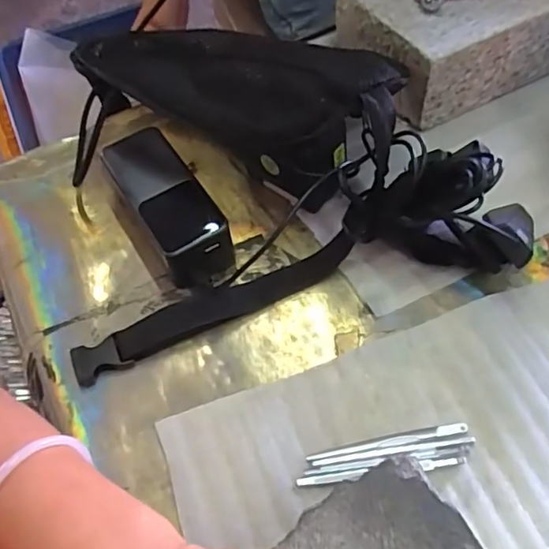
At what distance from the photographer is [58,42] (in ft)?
3.371

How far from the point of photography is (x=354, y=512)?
0.970 feet

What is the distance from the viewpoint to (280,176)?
0.466 m

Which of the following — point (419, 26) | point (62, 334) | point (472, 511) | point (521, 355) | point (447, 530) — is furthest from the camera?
point (419, 26)

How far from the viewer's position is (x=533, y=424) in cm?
36.7

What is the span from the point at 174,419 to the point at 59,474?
0.115 meters

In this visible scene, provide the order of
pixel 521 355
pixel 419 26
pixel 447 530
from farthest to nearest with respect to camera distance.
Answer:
pixel 419 26, pixel 521 355, pixel 447 530

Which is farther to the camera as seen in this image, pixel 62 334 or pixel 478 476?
pixel 62 334

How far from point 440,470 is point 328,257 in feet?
0.569

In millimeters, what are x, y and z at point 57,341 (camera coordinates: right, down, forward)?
(-160, 49, 425)

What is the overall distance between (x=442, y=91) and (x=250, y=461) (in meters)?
0.340

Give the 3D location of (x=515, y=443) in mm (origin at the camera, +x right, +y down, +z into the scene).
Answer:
(151, 106, 361)

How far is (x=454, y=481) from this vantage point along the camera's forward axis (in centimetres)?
35.1

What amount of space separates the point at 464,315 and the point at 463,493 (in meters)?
0.121

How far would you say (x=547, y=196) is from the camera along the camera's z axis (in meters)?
0.467

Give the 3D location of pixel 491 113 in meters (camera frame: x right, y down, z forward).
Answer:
(0.199, -0.148, 0.526)

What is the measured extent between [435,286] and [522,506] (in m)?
0.158

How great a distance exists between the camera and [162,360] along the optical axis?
1.358 feet

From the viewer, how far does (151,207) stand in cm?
43.2

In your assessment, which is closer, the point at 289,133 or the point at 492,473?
the point at 492,473

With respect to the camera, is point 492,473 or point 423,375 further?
point 423,375

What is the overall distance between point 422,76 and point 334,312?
8.34 inches

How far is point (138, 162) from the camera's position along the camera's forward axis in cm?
46.2
